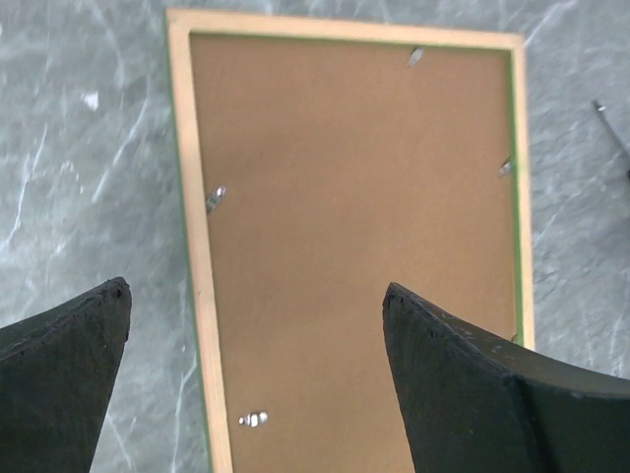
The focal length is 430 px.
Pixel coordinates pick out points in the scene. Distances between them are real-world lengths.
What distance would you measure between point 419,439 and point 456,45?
382 millimetres

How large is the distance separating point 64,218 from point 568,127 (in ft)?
1.654

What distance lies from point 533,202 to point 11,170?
475mm

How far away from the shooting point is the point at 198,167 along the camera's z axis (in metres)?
0.301

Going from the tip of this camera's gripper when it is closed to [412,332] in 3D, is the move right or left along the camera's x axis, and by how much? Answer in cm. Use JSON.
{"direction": "right", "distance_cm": 4.7}

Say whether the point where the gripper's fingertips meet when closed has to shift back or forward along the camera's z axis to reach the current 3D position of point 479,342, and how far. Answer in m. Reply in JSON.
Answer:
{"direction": "back", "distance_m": 0.052}

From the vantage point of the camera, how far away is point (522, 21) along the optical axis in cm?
45.0

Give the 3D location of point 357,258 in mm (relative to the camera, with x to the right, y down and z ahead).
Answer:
(35, 19, 366)

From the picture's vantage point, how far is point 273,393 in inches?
13.38

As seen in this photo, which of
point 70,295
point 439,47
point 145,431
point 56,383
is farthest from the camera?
point 439,47

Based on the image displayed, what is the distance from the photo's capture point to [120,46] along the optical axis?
0.285 metres

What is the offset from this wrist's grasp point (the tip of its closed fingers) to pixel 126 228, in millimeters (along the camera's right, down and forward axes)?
(-114, -24, 144)

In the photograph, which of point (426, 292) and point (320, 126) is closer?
point (320, 126)

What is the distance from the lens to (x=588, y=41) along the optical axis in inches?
19.45

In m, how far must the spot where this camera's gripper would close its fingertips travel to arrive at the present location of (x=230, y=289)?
0.180

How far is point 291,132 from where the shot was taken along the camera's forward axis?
13.20 inches

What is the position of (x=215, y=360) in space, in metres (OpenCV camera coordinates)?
(-0.076, 0.093, 0.313)

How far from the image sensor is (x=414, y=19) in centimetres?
39.2

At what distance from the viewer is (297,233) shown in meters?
0.341

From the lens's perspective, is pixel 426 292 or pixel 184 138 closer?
pixel 184 138

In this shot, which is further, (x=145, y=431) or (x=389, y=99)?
(x=389, y=99)

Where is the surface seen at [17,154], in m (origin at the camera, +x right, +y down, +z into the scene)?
(-0.195, -0.054, 0.259)

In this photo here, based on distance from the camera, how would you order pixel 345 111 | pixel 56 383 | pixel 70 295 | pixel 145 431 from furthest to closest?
pixel 345 111, pixel 145 431, pixel 70 295, pixel 56 383

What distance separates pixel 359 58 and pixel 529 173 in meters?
0.228

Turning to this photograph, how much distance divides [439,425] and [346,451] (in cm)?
30.6

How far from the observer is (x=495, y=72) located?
0.425 metres

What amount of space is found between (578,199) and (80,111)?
0.506 m
